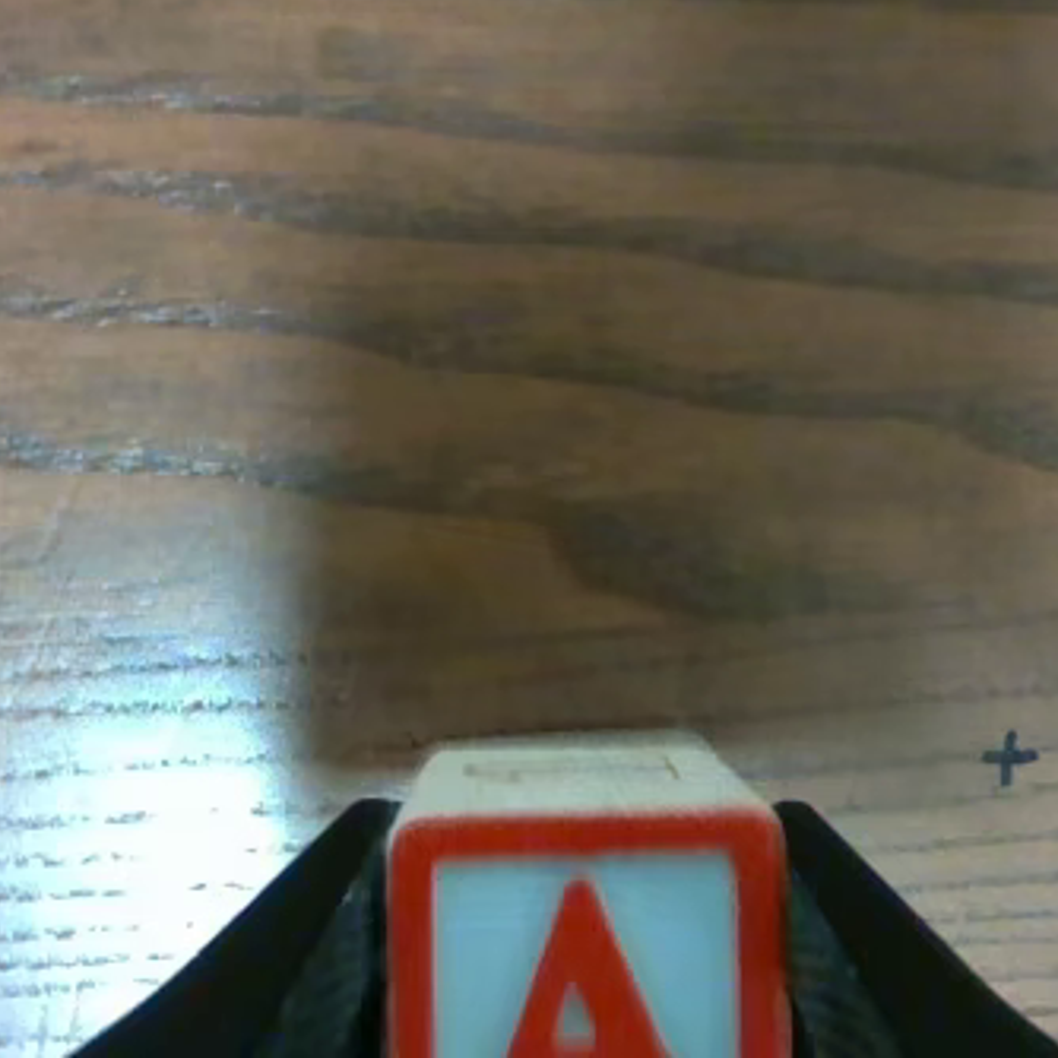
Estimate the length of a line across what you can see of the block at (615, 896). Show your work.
Real size ≈ 3.0 cm
Edges: (391, 896), (783, 896)
Size in pixels = 783 − 391 = 392 px
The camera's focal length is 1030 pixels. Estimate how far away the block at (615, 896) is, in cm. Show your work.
Distance = focal length × real size / size in pixels = 1030 × 3.0 / 392 = 7.9 cm
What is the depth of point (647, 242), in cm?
10.2
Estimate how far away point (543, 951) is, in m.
0.077
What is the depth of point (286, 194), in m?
0.100
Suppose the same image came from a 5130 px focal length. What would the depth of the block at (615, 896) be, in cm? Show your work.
Distance = focal length × real size / size in pixels = 5130 × 3.0 / 392 = 39.3 cm
